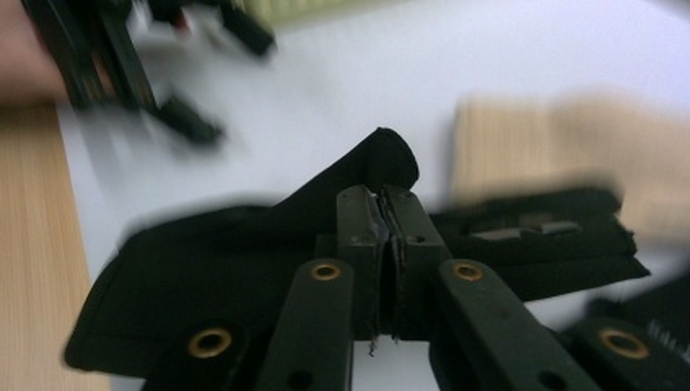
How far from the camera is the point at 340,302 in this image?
0.212 feet

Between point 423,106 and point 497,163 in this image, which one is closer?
point 497,163

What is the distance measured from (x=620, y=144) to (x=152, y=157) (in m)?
0.263

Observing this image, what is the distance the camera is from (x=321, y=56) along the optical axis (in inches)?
10.35

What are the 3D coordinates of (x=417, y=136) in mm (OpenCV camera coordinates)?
(46, -38, 221)

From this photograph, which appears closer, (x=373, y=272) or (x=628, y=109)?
(x=373, y=272)

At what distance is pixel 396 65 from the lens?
0.257 m

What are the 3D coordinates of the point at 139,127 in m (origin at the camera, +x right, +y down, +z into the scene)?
(-0.130, -0.043, 0.223)

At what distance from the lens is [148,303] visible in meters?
0.134

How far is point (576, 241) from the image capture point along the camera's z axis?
0.149 meters

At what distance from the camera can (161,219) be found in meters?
0.190

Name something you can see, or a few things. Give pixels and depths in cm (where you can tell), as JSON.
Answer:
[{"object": "black fabric", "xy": [244, 269]}, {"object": "ribbed tan cuff", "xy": [521, 150], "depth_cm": 19.0}]

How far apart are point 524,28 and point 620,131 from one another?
0.140 metres

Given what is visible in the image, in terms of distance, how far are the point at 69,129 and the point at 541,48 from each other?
336mm

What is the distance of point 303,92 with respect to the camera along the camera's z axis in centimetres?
24.3

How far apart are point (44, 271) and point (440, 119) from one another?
0.776 feet

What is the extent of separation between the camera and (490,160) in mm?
190
